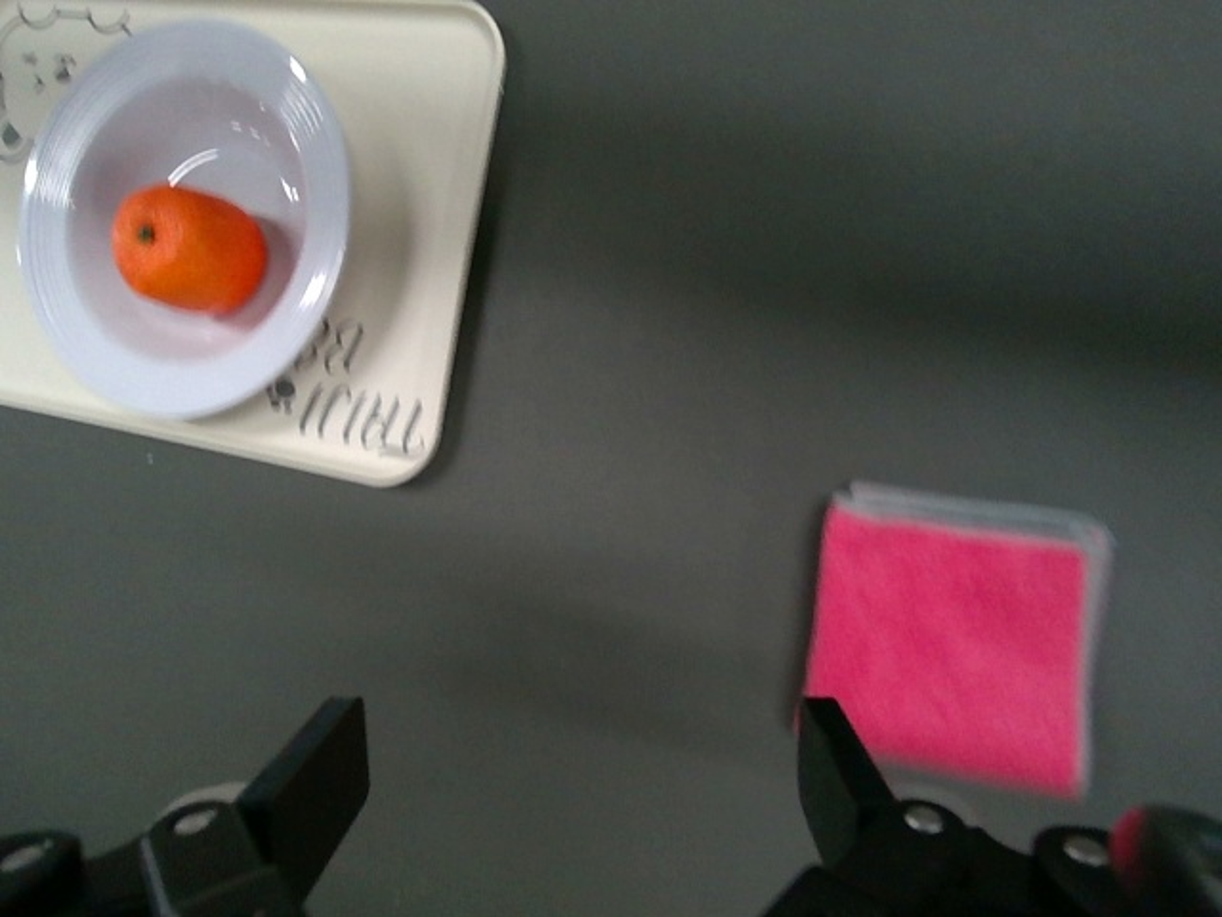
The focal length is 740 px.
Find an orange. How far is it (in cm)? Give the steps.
Location: (188, 249)
Opposite edges: (170, 307), (205, 194)
Apparent size = sqrt((205 - 170)^2 + (307 - 194)^2) = 118 px
Physical size: about 6.4 cm
Depth = focal length * physical size / apparent size = 740 * 6.4 / 118 = 40.1 cm
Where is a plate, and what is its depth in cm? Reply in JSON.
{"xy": [241, 115], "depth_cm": 41.8}
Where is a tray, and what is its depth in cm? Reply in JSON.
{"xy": [419, 191], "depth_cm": 40.7}
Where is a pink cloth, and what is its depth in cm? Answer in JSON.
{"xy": [948, 640], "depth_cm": 32.9}
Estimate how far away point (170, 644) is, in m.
0.45
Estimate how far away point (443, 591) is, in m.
0.40
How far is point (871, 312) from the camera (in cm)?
35.4
